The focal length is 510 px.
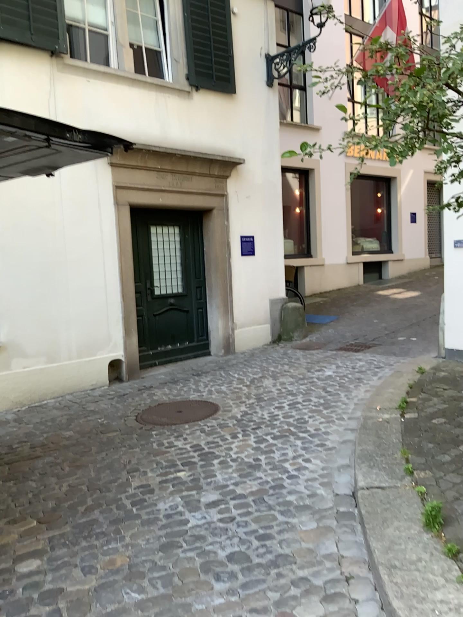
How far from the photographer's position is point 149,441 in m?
3.78

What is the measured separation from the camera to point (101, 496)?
2.94 metres

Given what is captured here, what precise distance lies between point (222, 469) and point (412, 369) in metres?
2.55

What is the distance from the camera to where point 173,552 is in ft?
7.67

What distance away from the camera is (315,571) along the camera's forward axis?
2.16 metres

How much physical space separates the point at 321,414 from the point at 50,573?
243 centimetres

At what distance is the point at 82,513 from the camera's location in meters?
2.76

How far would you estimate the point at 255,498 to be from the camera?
9.22ft

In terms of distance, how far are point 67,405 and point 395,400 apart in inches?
119

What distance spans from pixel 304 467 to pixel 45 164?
239 centimetres

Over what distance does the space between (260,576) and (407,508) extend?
0.79 metres

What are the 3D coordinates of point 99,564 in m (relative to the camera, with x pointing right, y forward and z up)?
(-0.59, 2.28, -1.14)

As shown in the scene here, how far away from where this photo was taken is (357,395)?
4.48 metres

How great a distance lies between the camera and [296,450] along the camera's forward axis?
344 cm

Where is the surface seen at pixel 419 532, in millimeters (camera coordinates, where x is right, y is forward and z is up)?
(809, 2221, -977)

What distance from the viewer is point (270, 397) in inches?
184

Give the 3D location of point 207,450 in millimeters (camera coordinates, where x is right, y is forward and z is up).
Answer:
(-172, 3523, -988)
